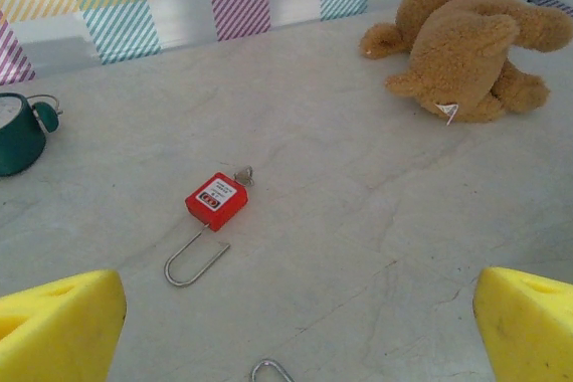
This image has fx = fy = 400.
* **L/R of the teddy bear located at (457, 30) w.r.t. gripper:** right
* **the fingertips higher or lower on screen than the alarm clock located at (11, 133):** lower
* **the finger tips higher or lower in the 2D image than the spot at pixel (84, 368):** higher
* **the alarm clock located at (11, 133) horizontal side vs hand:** left
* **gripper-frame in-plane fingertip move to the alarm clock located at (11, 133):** 28.9 cm to the left, 9.4 cm down
